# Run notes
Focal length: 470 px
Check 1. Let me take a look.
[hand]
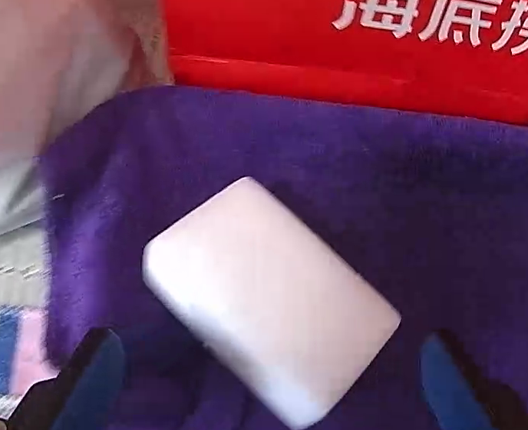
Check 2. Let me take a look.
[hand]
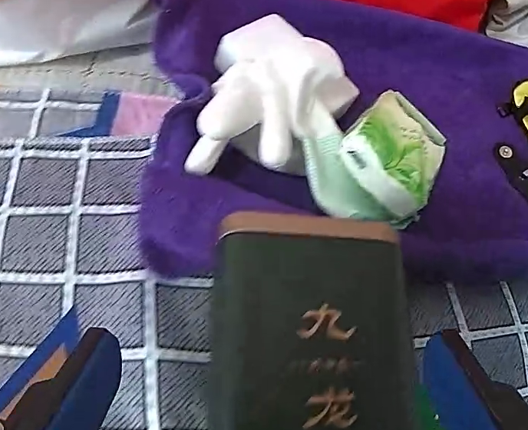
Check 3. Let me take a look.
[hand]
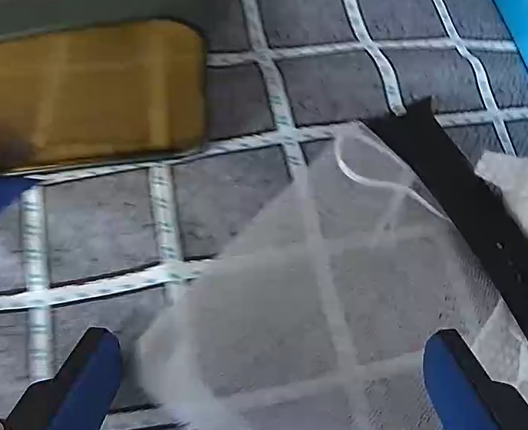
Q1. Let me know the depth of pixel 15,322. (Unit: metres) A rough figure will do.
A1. 0.12 meters from the camera.

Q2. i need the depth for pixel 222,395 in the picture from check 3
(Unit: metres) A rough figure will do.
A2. I'd say 0.12 meters.

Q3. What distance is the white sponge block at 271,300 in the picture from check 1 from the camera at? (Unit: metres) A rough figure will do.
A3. The camera is 0.15 meters from the white sponge block at 271,300 in the picture from check 1.

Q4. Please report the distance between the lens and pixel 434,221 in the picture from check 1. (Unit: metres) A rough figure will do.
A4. 0.21 meters.

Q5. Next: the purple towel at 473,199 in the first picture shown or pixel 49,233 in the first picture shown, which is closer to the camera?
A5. Pixel 49,233 in the first picture shown is nearer the lens.

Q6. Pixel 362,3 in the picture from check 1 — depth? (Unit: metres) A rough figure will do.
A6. Maybe 0.16 meters.

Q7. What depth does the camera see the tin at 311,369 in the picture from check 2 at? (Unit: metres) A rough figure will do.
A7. I'd estimate 0.16 meters.

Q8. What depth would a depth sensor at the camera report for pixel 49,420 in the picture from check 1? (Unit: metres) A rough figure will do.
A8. Estimated at 0.07 meters.

